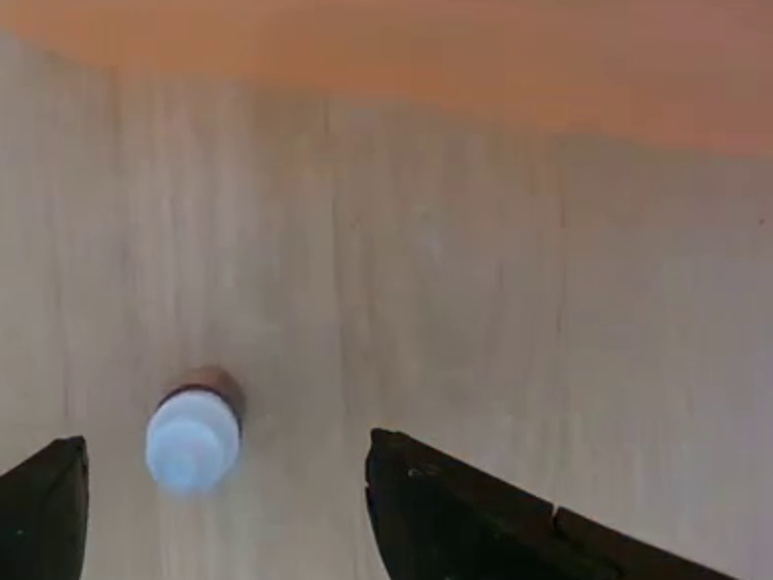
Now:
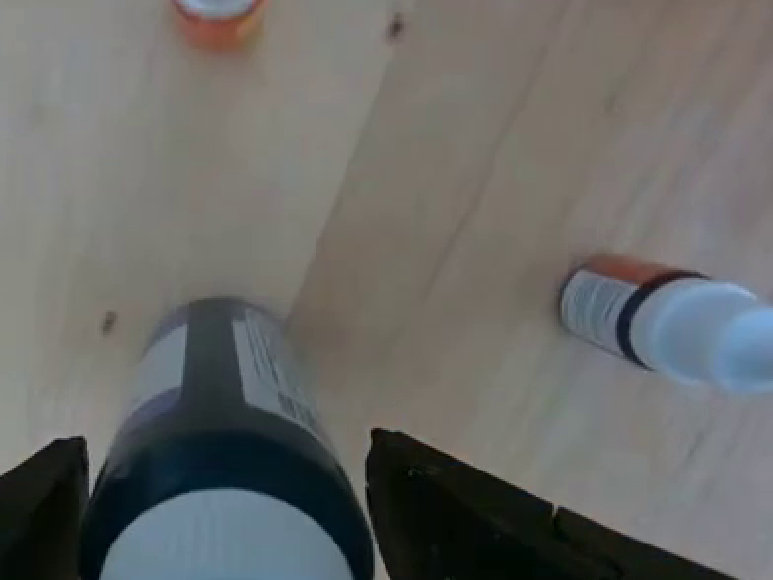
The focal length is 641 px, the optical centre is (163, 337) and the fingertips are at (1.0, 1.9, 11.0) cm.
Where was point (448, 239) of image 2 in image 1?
[63, 408]
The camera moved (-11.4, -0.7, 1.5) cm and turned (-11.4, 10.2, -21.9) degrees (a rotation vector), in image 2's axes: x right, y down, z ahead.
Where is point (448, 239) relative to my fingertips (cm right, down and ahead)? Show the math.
Match in image 1: (63, 408)
Lens distortion: small
Without the rotation = (63, 408) rotated by (11.4, -10.2, 21.9) degrees = (-53, 216)
Parallax in x = -53 - 448 = -501 px
Pixels from centre = -53 - 163 = -216 px
Depth = (focal length * move right - pixels from centre * move ahead) / parallax = (641 * (-11.4) - (-216) * 1.5) / (-501) = (-7307.4 - (-324)) / (-501) = -6983.4 / (-501) = 13.9 cm
Right of the camera = (x - centre x) * depth / focal length = (448 - 163) * 13.9 / 641 = 6.2 cm
Down from the camera = (y - centre y) * depth / focal length = (239 - 337) * 13.9 / 641 = -2.1 cm
From the fingertips = (right, down, depth) - fingertips = (6.2, -2.1, 13.9) - (1.0, 1.9, 11.0) = (5.2, -4.0, 2.9) cm
Between the fingers? no
